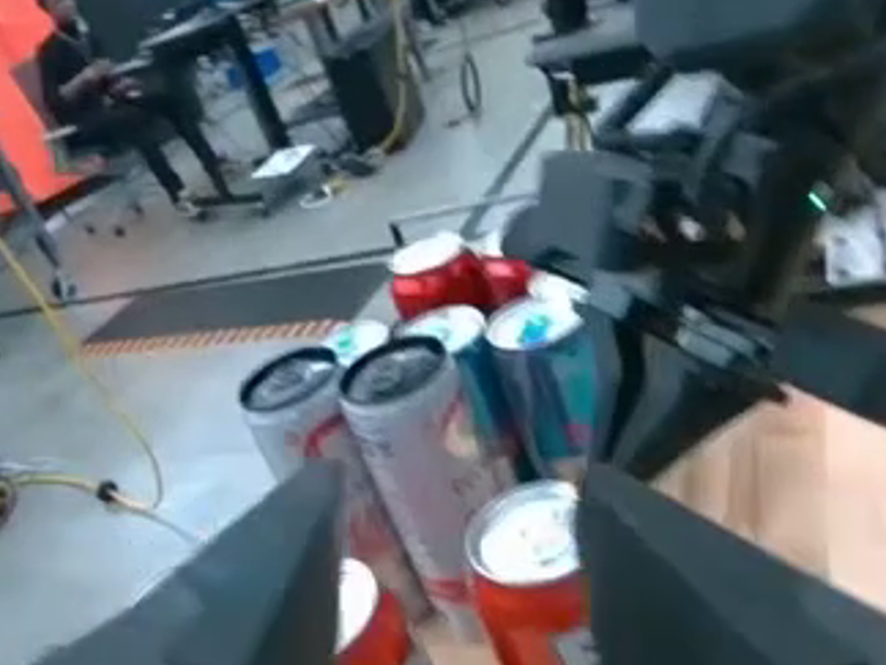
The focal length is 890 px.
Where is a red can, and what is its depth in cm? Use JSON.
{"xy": [436, 266], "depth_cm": 59.0}
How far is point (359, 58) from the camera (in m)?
4.42
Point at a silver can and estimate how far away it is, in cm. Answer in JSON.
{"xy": [406, 406], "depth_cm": 39.4}
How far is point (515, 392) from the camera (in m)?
0.45
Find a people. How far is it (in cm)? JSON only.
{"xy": [102, 105], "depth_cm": 446.2}
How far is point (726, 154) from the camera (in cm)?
30.7
